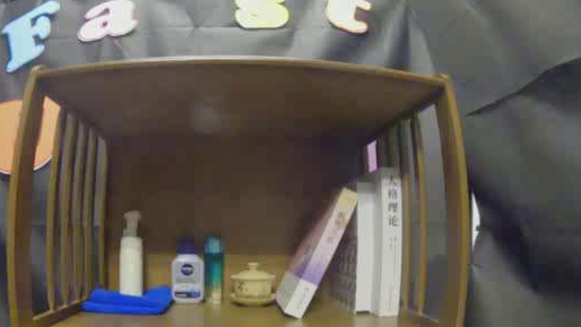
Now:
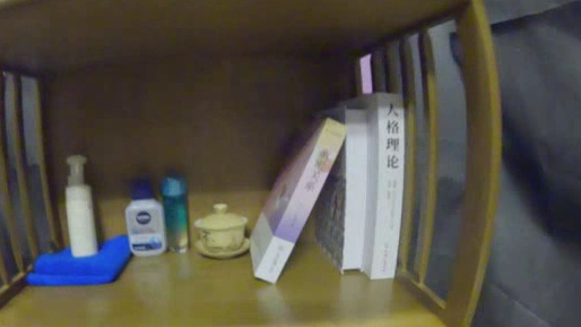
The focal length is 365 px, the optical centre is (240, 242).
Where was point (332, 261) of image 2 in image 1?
[346, 307]
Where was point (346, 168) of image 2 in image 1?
[357, 228]
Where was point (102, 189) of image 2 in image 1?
[152, 244]
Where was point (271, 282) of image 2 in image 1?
[298, 317]
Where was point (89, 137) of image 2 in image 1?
[144, 198]
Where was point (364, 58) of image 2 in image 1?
[370, 144]
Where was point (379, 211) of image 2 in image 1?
[383, 259]
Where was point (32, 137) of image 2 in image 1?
[99, 190]
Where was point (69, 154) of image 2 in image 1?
[127, 209]
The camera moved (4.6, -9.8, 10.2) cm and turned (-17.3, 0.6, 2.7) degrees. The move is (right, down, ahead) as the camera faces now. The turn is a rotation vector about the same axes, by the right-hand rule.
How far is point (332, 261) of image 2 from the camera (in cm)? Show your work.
In image 1: (346, 307)
Lens distortion: too large to triangulate
Depth by eye ~ 53.0 cm
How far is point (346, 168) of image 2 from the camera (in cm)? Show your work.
In image 1: (357, 228)
Lens distortion: too large to triangulate
Depth by eye ~ 44.0 cm
